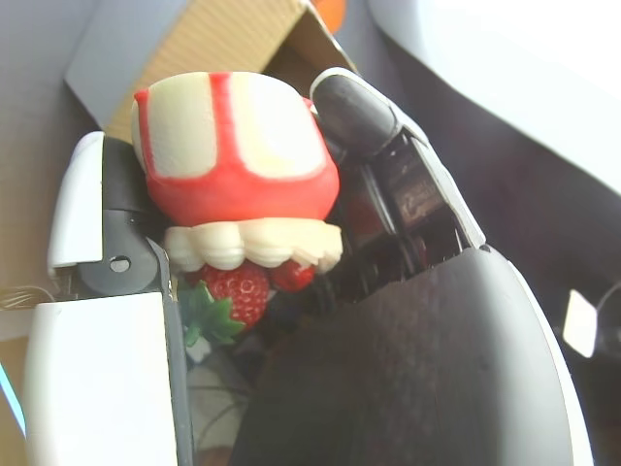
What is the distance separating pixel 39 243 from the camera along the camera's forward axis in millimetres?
329

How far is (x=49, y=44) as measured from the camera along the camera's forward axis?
0.222 m

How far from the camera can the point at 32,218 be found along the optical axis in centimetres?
30.6

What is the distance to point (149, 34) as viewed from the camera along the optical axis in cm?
20.1

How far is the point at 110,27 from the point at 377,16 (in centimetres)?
33.1

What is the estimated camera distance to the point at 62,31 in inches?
8.76

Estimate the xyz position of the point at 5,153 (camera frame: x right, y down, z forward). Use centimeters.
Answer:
(-26.6, -7.6, 25.2)

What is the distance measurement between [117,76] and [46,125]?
10.4 cm

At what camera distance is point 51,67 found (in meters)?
0.233

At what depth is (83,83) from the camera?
22.9 centimetres

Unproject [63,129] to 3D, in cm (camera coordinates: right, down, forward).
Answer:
(-23.1, -10.2, 27.0)

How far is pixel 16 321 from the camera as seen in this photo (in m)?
0.378

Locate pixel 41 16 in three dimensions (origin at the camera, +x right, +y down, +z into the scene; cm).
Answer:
(-19.8, -15.8, 20.8)

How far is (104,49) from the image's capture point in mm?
220
